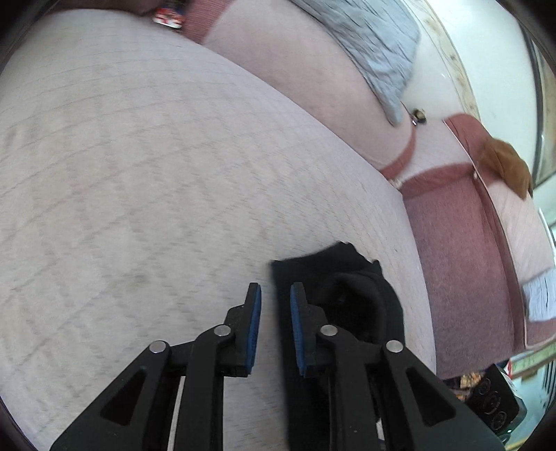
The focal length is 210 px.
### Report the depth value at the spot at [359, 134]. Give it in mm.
515 mm or so.

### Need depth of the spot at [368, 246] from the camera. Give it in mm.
Close to 342 mm.

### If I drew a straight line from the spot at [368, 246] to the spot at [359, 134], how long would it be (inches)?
That's roughly 13.8 in.

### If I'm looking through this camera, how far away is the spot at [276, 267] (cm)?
The camera is 18.8 cm from the spot at [276, 267].

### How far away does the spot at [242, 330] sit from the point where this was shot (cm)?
Close to 8.3 cm.

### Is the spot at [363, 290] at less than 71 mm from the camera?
Nope

